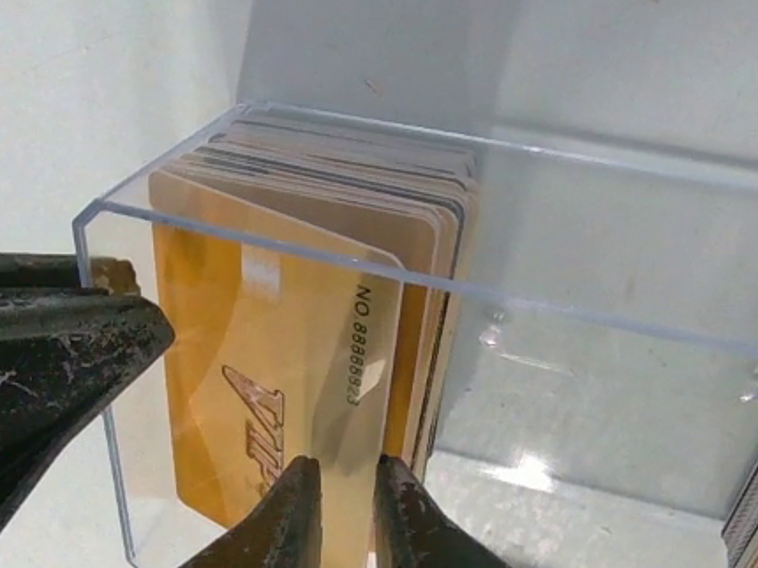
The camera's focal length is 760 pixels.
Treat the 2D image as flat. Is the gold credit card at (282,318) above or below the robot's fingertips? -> above
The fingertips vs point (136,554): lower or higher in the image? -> higher
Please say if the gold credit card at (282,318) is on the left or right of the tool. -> left
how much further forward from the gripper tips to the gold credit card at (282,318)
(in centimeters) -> 1.3 centimeters
